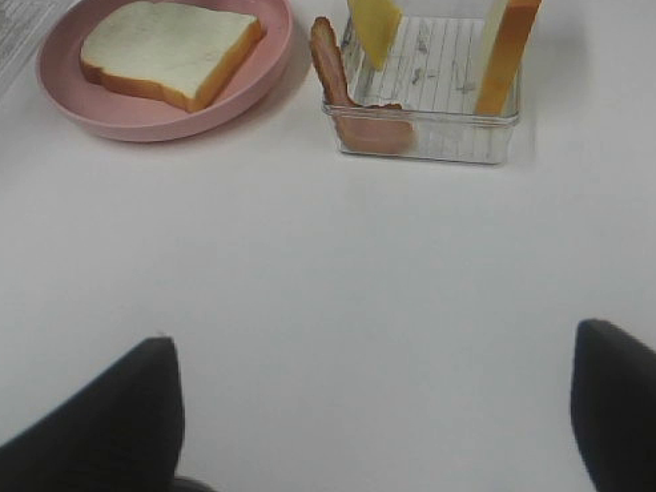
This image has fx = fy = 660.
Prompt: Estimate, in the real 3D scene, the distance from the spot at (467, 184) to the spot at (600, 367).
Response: Around 14 in

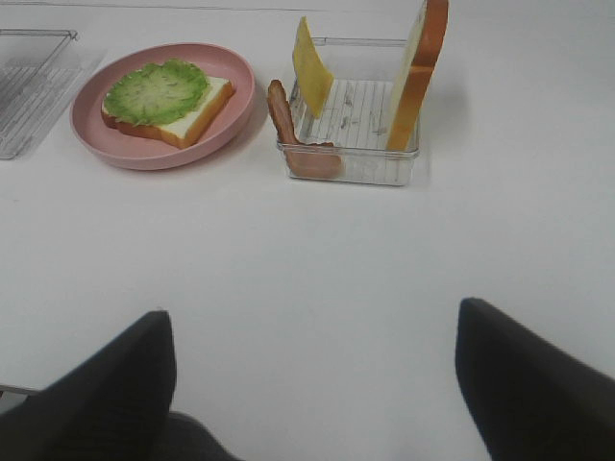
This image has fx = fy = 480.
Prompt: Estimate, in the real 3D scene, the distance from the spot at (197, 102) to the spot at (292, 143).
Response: Around 6 in

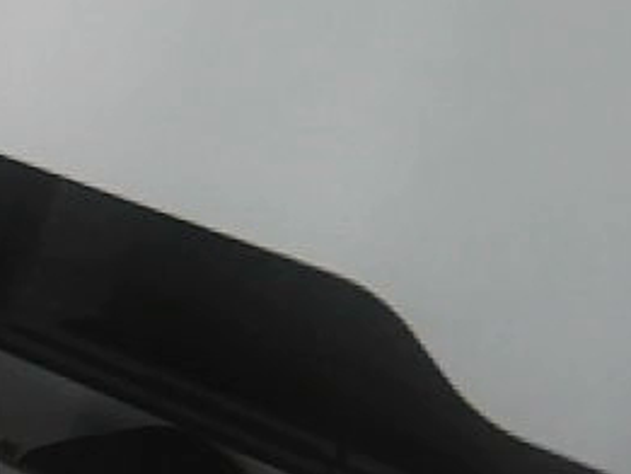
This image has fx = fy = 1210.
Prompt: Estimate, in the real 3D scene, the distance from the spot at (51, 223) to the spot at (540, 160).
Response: Around 6 in

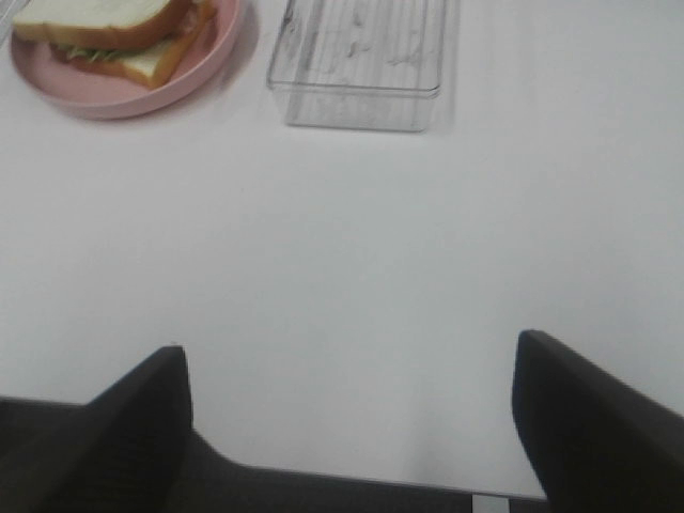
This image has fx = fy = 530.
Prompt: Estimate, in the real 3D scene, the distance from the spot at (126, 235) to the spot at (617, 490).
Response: Around 15 in

